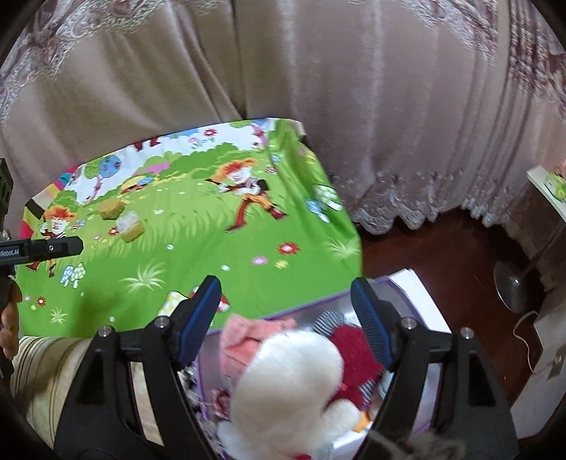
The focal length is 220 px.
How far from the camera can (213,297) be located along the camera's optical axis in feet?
0.336

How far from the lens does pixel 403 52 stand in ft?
1.474

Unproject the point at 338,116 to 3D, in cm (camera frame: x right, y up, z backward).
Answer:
(16.6, 32.8, -61.8)

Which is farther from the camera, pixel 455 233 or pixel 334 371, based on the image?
pixel 455 233

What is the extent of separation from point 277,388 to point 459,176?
129.4cm

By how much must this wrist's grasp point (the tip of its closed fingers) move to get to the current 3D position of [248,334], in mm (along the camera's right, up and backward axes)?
(-48, -109, -118)

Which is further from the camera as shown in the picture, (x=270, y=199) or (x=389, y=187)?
(x=389, y=187)

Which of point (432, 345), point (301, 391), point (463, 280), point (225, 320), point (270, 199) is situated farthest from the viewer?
point (463, 280)

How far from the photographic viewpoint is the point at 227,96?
0.594m

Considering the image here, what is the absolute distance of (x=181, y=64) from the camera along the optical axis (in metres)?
0.445

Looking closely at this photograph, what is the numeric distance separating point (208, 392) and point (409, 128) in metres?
0.892

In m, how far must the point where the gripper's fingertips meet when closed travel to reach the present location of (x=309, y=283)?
0.194

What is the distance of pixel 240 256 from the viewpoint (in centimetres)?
34.9

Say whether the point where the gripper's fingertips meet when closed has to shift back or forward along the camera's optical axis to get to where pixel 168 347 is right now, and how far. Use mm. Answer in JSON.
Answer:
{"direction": "back", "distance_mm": 67}

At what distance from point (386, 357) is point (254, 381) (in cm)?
21.5

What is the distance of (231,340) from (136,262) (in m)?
0.243

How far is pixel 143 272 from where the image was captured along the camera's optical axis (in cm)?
31.8

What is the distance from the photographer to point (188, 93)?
0.534m

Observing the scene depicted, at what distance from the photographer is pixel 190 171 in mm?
557

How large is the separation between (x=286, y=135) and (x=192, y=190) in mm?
265

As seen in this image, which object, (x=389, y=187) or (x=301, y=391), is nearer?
(x=301, y=391)

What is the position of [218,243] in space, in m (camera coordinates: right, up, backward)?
(-0.118, -0.040, -0.369)

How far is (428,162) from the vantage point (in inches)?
30.17

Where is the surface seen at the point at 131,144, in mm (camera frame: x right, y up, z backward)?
(-540, 264, -587)

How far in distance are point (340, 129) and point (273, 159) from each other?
0.286m

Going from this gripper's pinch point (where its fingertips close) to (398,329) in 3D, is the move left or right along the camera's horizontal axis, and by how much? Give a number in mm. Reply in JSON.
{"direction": "right", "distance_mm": 43}

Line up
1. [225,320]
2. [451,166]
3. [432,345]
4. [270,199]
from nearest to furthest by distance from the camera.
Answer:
[432,345] → [225,320] → [270,199] → [451,166]
